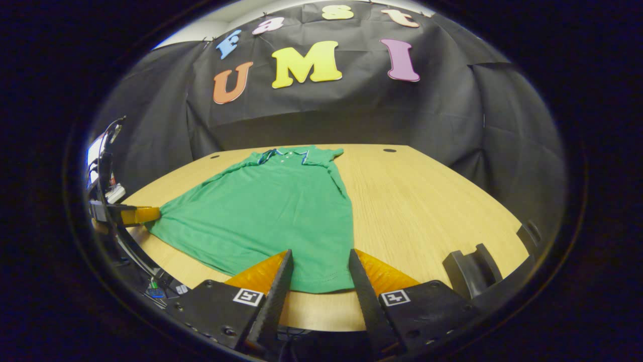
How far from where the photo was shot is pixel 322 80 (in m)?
0.587

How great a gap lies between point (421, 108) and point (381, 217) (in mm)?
672

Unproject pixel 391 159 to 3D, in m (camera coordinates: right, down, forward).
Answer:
(0.221, -0.095, 0.481)

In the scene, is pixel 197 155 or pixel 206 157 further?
pixel 197 155

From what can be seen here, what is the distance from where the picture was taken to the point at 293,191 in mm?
311

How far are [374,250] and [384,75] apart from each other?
751mm

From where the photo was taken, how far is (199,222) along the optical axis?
0.201m

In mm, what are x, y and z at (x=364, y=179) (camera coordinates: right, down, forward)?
(92, -16, 347)

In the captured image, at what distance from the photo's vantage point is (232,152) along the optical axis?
29.72 inches

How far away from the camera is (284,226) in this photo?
0.707 ft

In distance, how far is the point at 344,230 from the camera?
20.2 cm

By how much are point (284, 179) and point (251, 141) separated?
569 mm

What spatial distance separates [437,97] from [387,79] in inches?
10.28

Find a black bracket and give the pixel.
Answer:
(469, 271)

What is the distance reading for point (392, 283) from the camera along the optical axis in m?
0.083

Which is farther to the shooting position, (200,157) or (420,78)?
(200,157)

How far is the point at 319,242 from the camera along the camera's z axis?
18.4 centimetres

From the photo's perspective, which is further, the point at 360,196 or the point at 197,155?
the point at 197,155
